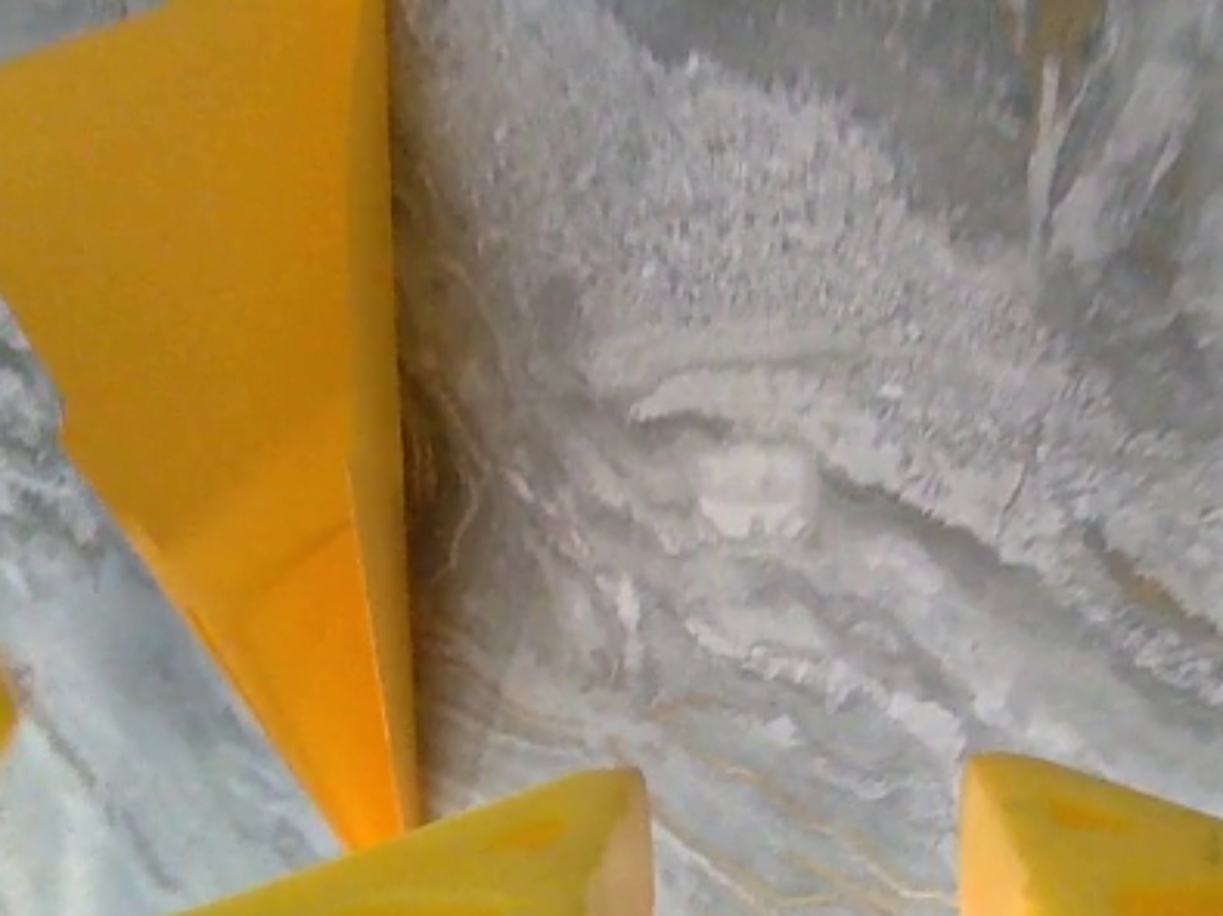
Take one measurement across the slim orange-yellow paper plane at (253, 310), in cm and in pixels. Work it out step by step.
Real size ≈ 13.9 cm
Opposite edges: (132, 19), (412, 690)
Size in pixels = sqrt((412 - 132)^2 + (690 - 19)^2) = 727 px
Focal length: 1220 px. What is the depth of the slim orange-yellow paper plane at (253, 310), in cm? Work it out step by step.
Depth = focal length * real size / size in pixels = 1220 * 13.9 / 727 = 23.3 cm
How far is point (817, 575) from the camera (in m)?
0.18
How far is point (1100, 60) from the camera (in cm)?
14.2
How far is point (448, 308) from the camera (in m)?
0.23
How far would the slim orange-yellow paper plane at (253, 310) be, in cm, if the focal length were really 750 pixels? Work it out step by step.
Depth = focal length * real size / size in pixels = 750 * 13.9 / 727 = 14.3 cm
